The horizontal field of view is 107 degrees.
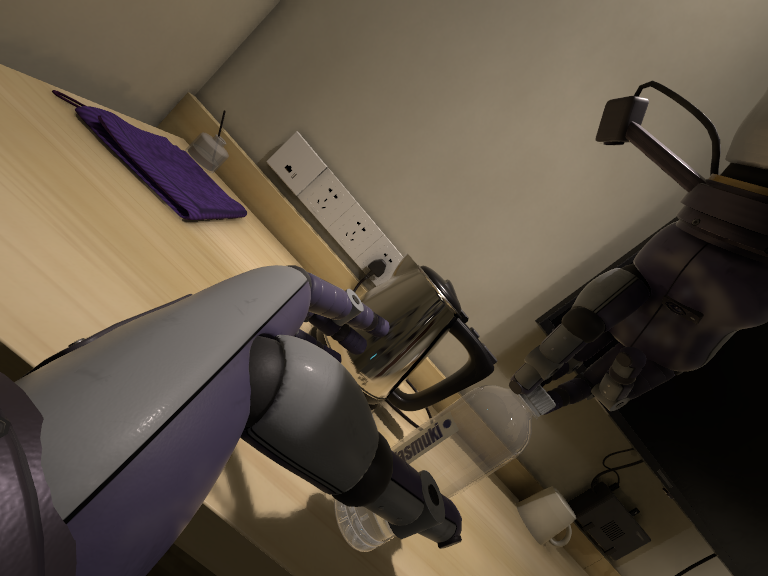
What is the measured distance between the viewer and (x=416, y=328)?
1.195ft

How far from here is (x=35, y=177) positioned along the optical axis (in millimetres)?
231

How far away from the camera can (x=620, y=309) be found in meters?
0.190

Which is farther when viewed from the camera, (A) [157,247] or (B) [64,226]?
(A) [157,247]

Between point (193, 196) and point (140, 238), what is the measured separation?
0.136 metres

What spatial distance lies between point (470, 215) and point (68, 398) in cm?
62.6

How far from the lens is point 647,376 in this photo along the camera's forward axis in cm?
21.2

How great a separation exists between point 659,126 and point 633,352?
64.4 cm

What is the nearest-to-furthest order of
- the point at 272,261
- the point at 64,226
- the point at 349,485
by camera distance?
the point at 349,485, the point at 64,226, the point at 272,261

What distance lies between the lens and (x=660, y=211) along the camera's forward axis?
60.0cm

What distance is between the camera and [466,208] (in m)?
0.598

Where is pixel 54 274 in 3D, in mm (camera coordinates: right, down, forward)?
(-222, -9, 193)

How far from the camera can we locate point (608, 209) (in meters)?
0.599

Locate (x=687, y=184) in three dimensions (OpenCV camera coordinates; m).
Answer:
(0.173, -0.059, 0.163)

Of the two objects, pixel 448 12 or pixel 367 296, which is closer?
pixel 367 296

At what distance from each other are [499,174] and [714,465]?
0.768 meters

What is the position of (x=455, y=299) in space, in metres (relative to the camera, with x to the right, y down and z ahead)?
(0.096, 0.015, 0.382)

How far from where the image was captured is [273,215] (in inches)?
22.86

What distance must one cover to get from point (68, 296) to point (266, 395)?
21.6 centimetres

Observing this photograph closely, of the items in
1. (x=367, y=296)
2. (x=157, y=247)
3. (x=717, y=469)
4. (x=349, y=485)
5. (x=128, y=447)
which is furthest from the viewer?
(x=717, y=469)

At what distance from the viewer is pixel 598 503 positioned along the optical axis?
0.720 m

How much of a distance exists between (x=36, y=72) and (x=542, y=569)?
1.109 metres

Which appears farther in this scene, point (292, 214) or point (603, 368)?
point (292, 214)
